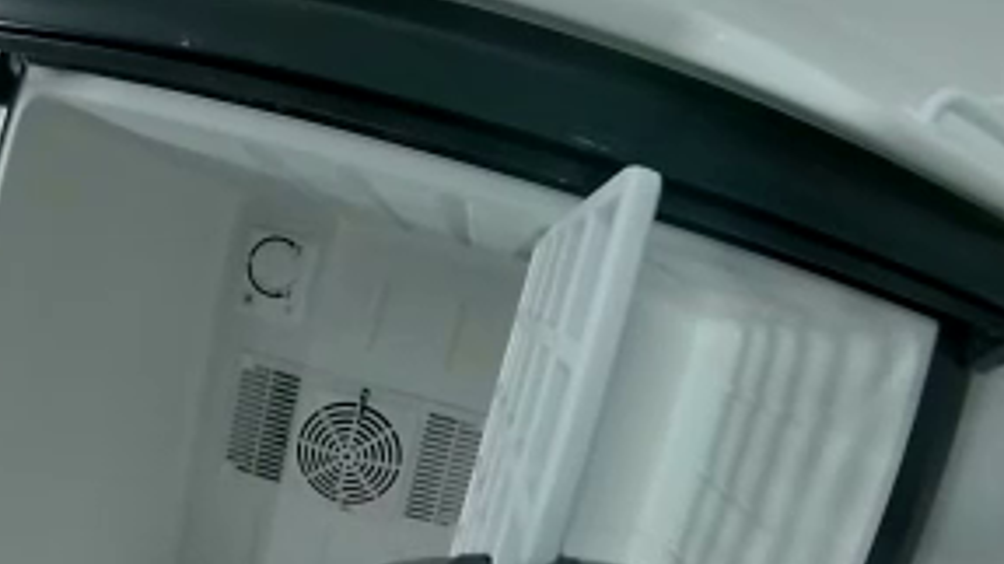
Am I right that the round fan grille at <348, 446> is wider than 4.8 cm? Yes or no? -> yes
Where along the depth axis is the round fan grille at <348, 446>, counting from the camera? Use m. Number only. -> 0.396
